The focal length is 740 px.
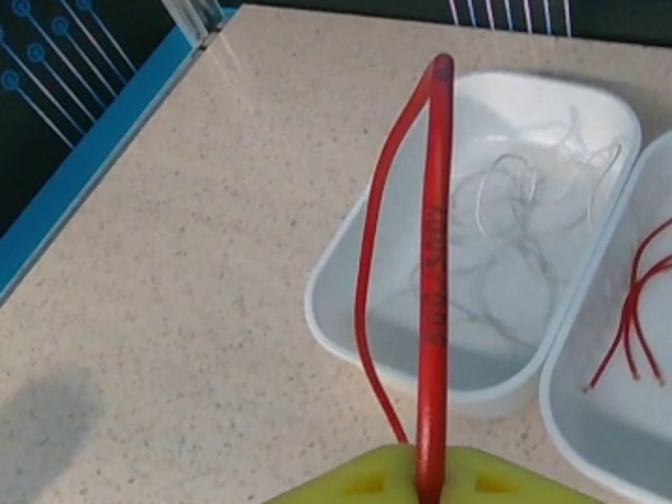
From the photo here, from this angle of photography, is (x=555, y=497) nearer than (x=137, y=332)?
Yes

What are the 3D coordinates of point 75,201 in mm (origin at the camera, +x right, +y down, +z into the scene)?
(-241, -48, 717)

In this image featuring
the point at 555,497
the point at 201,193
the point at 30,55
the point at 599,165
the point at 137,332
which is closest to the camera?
the point at 555,497

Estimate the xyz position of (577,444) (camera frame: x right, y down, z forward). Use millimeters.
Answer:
(130, 104, 388)

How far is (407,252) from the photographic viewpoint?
1.779 ft

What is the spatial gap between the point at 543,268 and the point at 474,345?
7.3cm

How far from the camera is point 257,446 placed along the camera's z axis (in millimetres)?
502

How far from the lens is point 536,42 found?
2.054 feet

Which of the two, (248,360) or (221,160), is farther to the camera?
(221,160)

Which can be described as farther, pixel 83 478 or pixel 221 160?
pixel 221 160

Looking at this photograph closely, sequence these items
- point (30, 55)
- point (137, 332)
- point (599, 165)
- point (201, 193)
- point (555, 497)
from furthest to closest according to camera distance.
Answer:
point (30, 55), point (201, 193), point (137, 332), point (599, 165), point (555, 497)

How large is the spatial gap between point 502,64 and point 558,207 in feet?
0.555

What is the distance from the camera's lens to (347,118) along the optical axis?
0.650 meters

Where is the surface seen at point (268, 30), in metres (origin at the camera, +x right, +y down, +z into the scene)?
(-0.069, -0.230, 0.764)

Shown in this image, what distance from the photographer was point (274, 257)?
0.588 metres

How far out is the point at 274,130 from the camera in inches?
26.54

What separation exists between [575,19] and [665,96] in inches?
4.37

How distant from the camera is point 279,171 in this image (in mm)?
641

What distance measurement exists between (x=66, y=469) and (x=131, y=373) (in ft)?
0.252

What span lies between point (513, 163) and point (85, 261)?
37.3cm

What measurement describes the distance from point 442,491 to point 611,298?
15.85 inches

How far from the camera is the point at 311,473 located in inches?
18.83

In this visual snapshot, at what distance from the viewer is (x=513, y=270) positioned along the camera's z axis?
504mm
